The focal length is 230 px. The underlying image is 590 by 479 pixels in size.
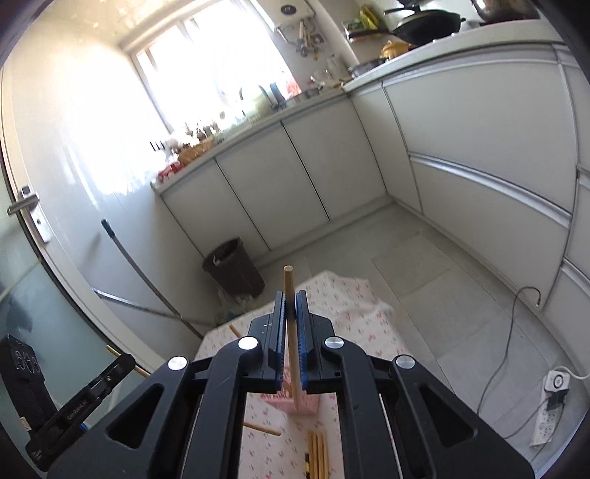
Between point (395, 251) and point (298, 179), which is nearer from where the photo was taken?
point (395, 251)

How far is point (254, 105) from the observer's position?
1.376m

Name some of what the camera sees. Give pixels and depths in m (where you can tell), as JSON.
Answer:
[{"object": "pink holder", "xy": [308, 405], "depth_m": 0.332}, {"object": "power strip", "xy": [549, 416]}]

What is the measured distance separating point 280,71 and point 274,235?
4.215 feet

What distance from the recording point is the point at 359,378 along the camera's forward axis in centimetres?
6.0

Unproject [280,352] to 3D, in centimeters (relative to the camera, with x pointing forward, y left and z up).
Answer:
(7.4, 0.4, -3.9)

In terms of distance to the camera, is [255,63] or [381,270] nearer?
[381,270]

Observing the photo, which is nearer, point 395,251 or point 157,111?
point 395,251

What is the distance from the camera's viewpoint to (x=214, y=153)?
1.090 meters

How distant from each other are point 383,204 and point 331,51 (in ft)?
4.118

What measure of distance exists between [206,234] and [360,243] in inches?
35.18

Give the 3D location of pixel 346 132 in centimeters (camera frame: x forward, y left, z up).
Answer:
(111.4, -30.1, 60.6)

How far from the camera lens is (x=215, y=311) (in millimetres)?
1204

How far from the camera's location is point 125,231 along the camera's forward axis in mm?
799

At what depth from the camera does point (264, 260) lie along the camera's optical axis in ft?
4.694

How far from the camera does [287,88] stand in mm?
1441

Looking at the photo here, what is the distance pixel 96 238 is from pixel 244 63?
1617 millimetres

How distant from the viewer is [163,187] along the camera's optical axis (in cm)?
113.3
